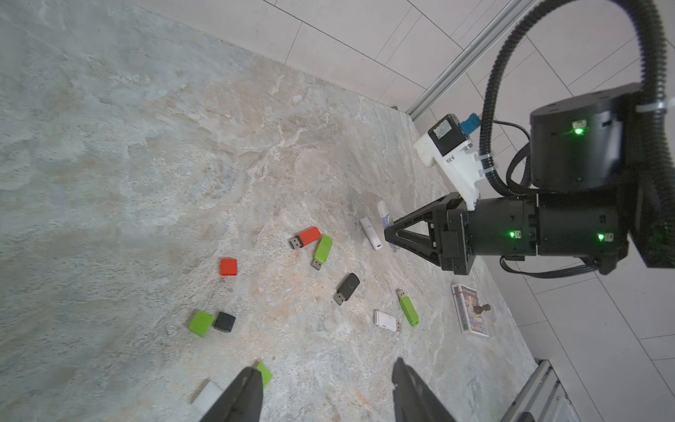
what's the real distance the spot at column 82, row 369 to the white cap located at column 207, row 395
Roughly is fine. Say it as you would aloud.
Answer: ninety-one millimetres
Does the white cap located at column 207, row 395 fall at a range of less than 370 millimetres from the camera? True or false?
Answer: true
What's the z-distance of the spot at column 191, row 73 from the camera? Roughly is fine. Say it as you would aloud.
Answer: three hundred sixty-five millimetres
